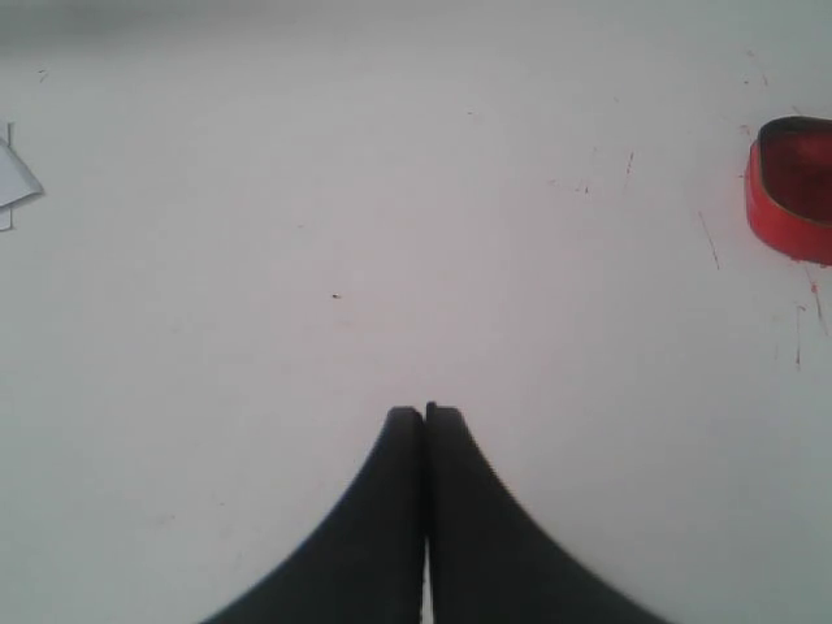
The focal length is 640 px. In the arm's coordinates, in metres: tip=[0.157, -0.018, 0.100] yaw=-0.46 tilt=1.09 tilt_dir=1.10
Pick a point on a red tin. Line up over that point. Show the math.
Red tin: at (793, 189)
Going straight down, the gripper lands at: (415, 613)
Error right in the image ≈ 0.189 m
Error up in the image ≈ 0.192 m
Image right, in the arm's axes = (cos(yaw), sin(yaw)) = (cos(-0.46), sin(-0.46)) = (0.896, -0.444)
Image up, in the arm's axes = (-sin(yaw), cos(yaw)) = (0.444, 0.896)
Move = error right · image right + error up · image up = 0.189 · (0.896, -0.444) + 0.192 · (0.444, 0.896) = (0.255, 0.088) m
Goal = tip + move = (0.157, -0.018) + (0.255, 0.088) = (0.412, 0.070) m
Length of the move = √(0.255² + 0.088²) = 0.270 m
Lined up to begin with (within 0.02 m)? 0.270 ≥ 0.02, so no
